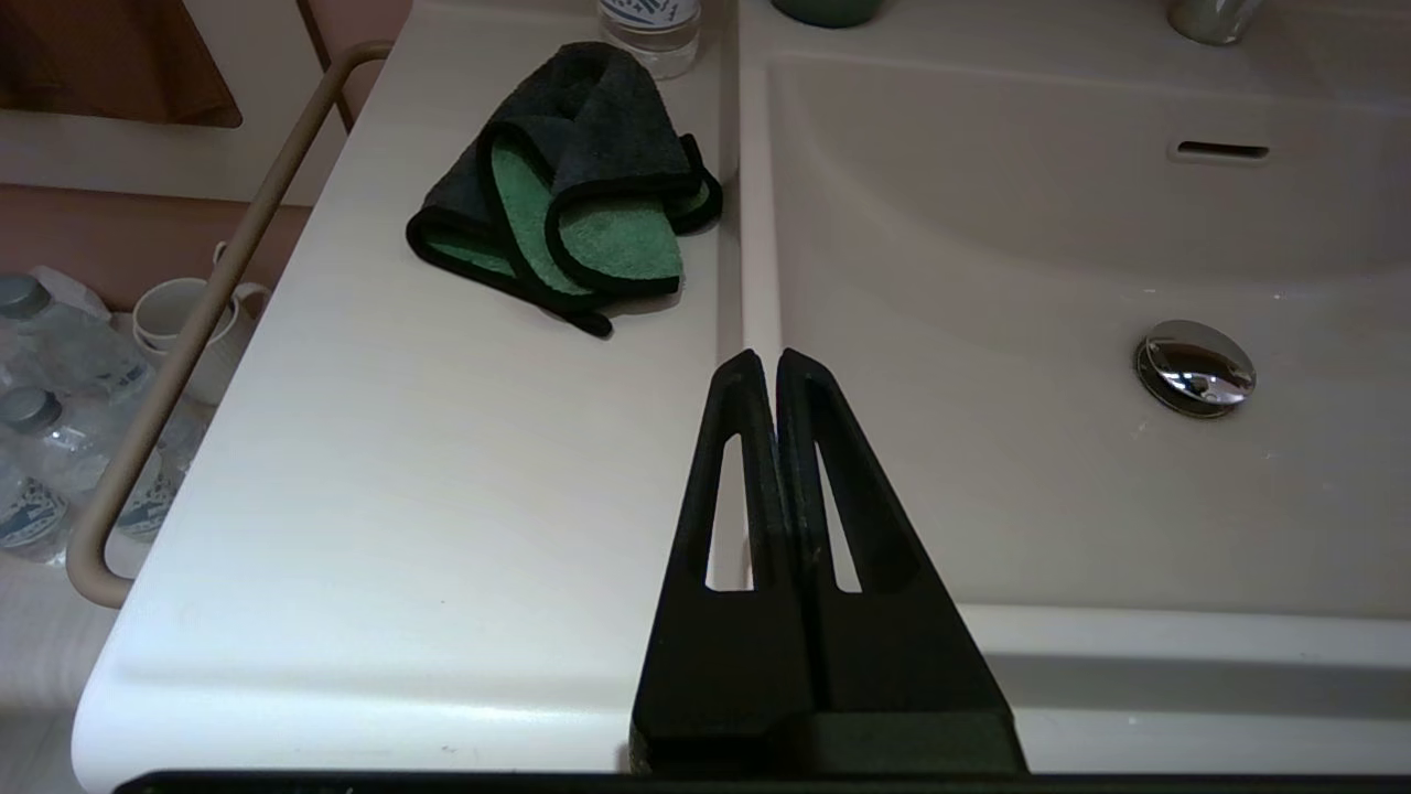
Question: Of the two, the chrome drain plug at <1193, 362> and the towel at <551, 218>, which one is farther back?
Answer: chrome drain plug

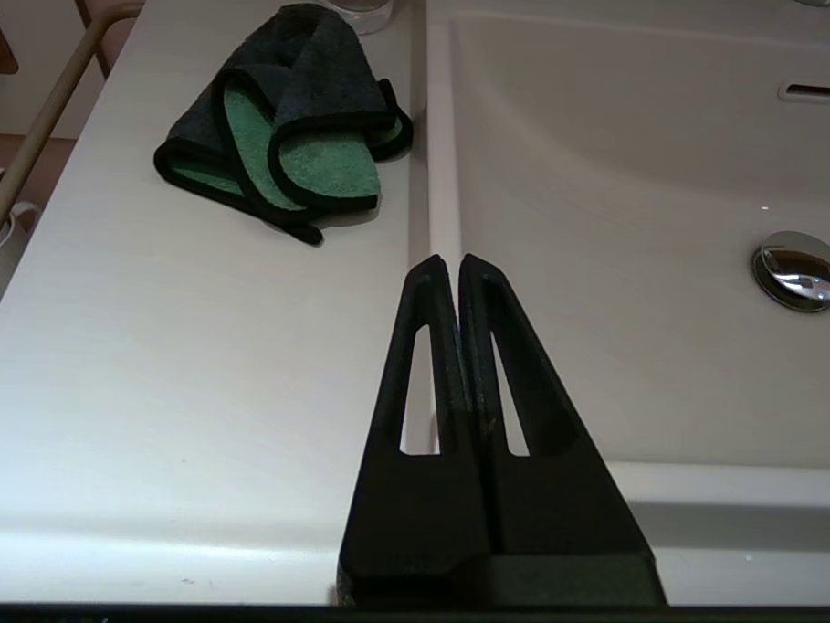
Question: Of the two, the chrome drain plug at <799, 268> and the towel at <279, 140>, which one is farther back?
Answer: chrome drain plug

